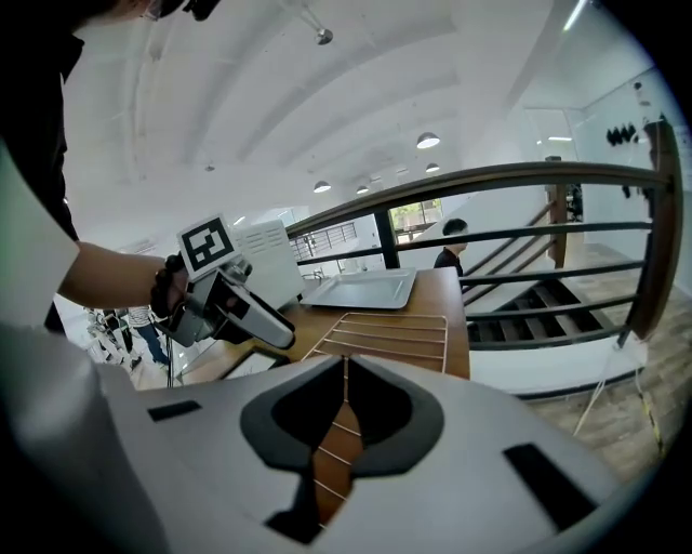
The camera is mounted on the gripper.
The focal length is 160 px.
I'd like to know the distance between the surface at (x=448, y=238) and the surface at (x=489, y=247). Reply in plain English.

roughly 5.5 feet

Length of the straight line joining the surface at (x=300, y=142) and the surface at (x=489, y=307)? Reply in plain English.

17.6 feet or so.

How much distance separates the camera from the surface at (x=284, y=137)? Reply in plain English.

Roughly 10.5 feet from the viewpoint.

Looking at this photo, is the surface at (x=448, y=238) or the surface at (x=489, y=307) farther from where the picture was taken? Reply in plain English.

The surface at (x=489, y=307), I'd say.

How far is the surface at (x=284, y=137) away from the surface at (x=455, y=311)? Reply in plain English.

That's roughly 15.9 feet.

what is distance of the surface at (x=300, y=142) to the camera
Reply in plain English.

Maybe 11.7 feet.

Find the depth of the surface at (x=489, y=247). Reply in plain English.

Approximately 5.1 feet.

